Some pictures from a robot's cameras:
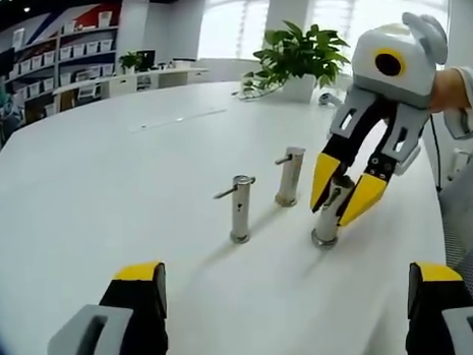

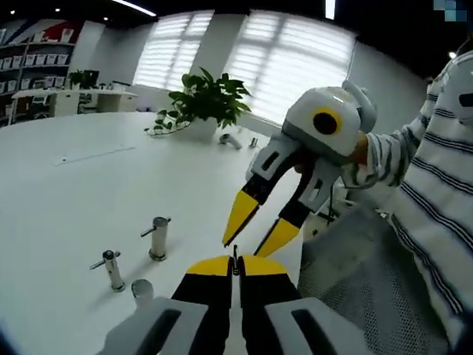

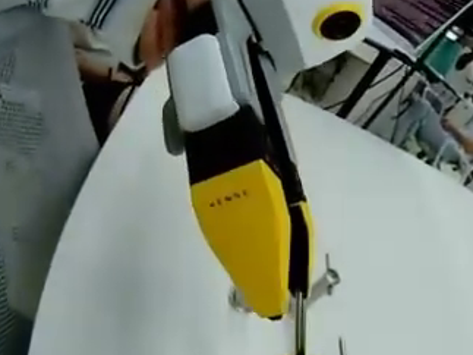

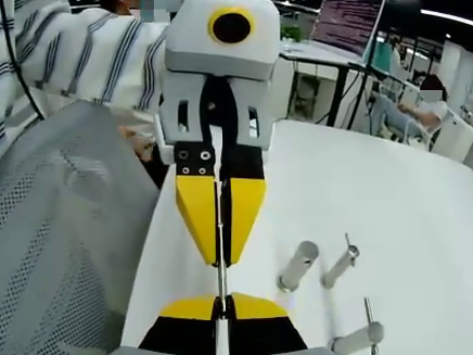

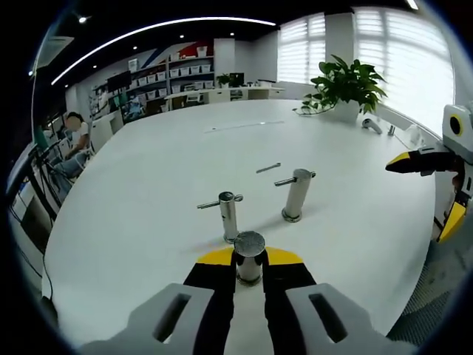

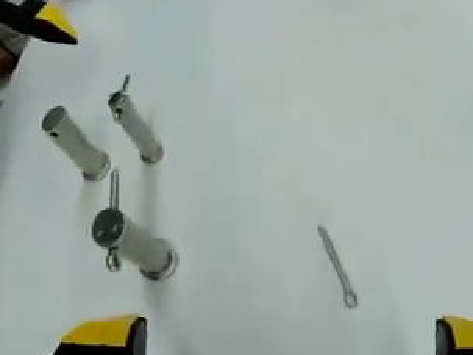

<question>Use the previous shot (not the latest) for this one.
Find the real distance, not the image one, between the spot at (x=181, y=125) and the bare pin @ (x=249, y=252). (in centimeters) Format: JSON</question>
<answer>{"estimate_cm": 56.3}</answer>
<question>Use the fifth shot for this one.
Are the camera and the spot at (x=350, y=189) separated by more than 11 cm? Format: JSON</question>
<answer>{"estimate": true}</answer>
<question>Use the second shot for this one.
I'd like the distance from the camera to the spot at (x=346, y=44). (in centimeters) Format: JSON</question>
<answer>{"estimate_cm": 169.3}</answer>
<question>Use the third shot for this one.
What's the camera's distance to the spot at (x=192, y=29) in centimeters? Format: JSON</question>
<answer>{"estimate_cm": 11.8}</answer>
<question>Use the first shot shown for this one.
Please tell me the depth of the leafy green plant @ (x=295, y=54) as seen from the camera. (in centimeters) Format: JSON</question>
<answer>{"estimate_cm": 73.5}</answer>
